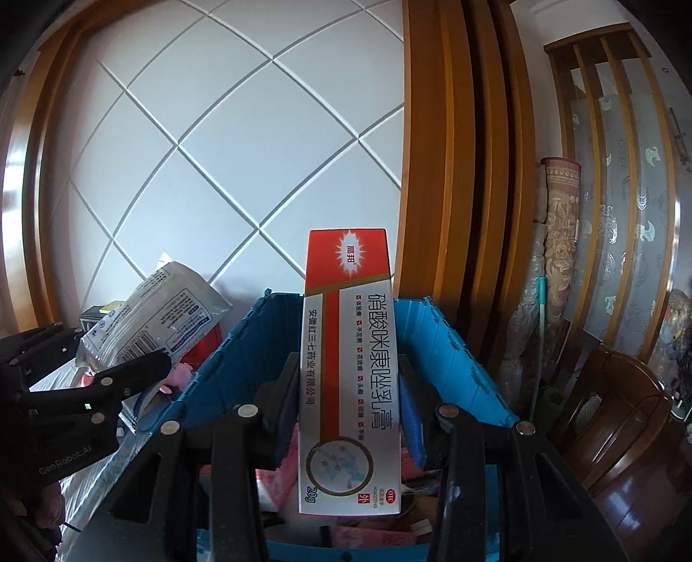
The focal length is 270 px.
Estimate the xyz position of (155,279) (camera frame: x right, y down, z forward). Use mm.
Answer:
(-121, -9, 138)

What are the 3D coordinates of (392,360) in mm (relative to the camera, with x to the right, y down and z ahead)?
(19, 28, 106)

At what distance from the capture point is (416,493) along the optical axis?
27.9 cm

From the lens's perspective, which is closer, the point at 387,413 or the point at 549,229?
the point at 387,413

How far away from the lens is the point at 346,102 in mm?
683

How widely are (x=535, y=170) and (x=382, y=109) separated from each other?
1.876 ft

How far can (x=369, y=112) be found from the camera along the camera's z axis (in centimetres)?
70.4

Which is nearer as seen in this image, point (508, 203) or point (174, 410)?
point (174, 410)

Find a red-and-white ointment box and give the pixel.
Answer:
(348,368)

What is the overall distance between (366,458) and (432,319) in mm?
496

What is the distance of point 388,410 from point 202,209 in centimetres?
84.2

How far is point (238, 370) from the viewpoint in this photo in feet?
1.295

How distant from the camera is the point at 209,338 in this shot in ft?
2.345

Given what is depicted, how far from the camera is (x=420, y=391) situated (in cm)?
9.0

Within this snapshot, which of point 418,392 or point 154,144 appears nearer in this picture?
point 418,392

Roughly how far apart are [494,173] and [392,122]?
364 mm

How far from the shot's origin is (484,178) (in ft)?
2.273

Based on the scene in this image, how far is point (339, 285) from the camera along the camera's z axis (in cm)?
11.8
